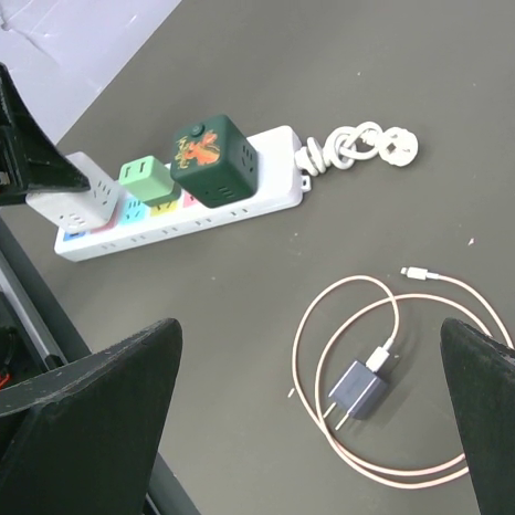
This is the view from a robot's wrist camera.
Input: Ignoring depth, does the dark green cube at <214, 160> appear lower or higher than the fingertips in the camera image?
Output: In the camera image, the dark green cube at <214, 160> appears higher than the fingertips.
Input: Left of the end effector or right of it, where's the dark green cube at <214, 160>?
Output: In the photo, the dark green cube at <214, 160> is found to the left of the gripper.
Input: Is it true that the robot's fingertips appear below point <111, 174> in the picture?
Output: Yes.
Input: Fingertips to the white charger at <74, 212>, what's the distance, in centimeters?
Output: The Euclidean distance from the gripper fingertips to the white charger at <74, 212> is 39.5cm.
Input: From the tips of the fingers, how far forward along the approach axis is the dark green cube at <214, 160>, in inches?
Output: The approach-axis offset between the TCP and the dark green cube at <214, 160> is 8.6in.
